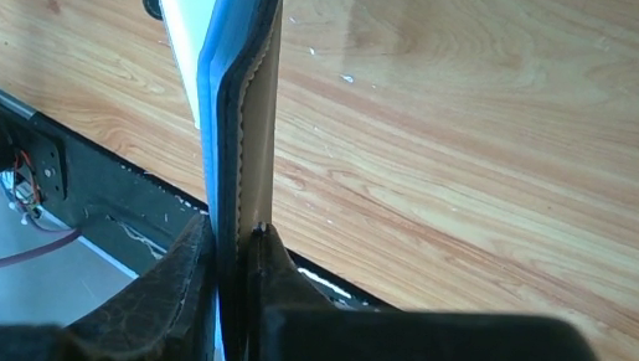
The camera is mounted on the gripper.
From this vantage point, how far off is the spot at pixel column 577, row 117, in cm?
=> Roughly 24.6 cm.
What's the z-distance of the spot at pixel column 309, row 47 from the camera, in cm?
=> Roughly 30.3 cm.
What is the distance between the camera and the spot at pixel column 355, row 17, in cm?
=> Roughly 28.0 cm.
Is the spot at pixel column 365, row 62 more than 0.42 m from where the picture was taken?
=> No.
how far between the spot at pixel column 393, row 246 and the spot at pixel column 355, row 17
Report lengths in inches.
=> Roughly 5.4 in.
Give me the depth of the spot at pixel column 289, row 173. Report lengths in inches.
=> Roughly 13.7 in.
